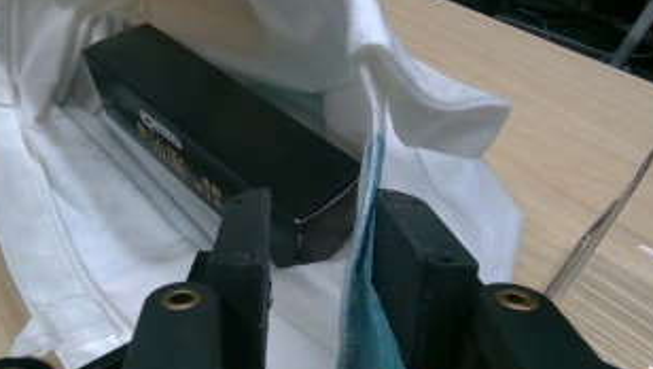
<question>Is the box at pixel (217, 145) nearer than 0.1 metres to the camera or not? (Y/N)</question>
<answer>N.</answer>
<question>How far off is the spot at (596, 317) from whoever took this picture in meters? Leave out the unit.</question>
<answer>0.248</answer>
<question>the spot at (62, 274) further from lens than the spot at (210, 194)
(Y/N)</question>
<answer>N.</answer>
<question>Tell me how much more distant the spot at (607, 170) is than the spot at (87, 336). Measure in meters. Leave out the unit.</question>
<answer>0.146</answer>
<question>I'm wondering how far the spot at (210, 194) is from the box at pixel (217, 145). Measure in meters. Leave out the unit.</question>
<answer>0.029</answer>
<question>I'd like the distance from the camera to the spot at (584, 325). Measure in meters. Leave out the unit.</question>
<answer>0.244</answer>
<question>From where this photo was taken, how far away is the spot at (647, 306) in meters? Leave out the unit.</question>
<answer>0.257</answer>
